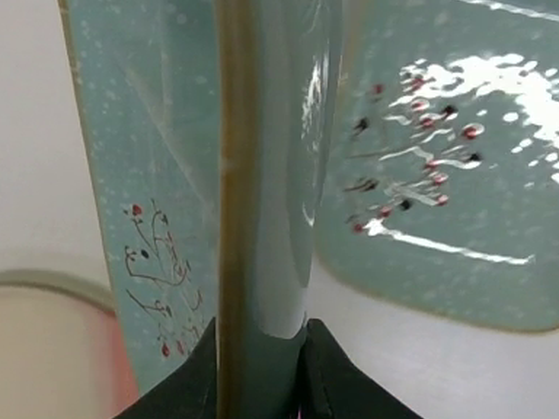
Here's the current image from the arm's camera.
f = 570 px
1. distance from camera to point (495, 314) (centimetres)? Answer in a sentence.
It's roughly 28.6 cm from the lens.
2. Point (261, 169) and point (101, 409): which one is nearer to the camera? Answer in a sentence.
The nearer one is point (261, 169).
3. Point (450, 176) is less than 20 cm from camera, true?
no
